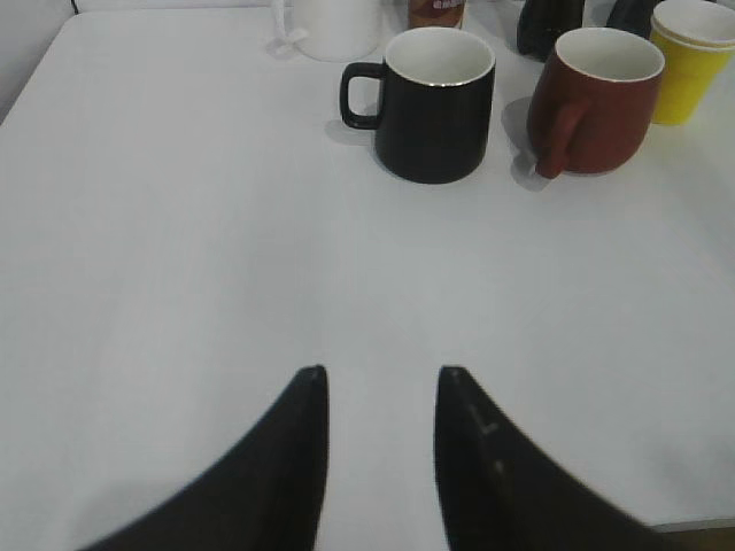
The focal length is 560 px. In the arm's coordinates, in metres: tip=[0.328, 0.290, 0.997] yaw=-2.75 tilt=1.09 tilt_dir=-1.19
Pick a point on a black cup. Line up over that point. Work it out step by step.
Black cup: at (431, 103)
Going straight down, the gripper lands: below the image
Offset right in the image ≈ 0.042 m
Offset up in the image ≈ 0.281 m
Image right, in the arm's axes = (cos(yaw), sin(yaw)) = (cos(-2.75), sin(-2.75)) = (-0.924, -0.382)
Image up, in the arm's axes = (-sin(yaw), cos(yaw)) = (0.382, -0.924)
Move = offset right × image right + offset up × image up = 0.042 × (-0.924, -0.382) + 0.281 × (0.382, -0.924) = (0.069, -0.276) m
Target = tip + move = (0.328, 0.290) + (0.069, -0.276) = (0.397, 0.014) m
Distance to move = √(0.069² + (-0.276)²) = 0.284 m
Lined up to begin with (within 0.02 m)? 0.284 ≥ 0.02, so no
